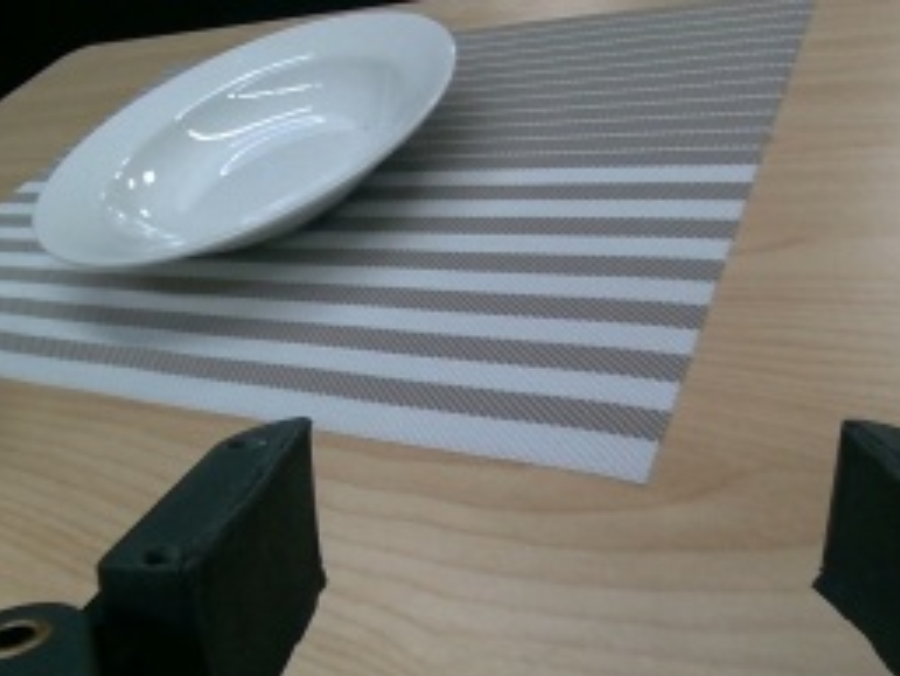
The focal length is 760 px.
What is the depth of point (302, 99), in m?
0.406
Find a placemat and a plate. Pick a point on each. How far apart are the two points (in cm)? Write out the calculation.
Placemat: pixel (467, 320), depth ≈ 27.2 cm
Plate: pixel (257, 134), depth ≈ 40.7 cm
Difference across the image ≈ 16.8 cm
Depth difference = 40.7 − 27.2 = 13.5 cm
Distance = √(difference across the image² + depth difference²) = √(16.8² + 13.5²) = 21.6 cm
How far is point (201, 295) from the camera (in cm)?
33.4
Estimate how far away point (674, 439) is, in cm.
21.4
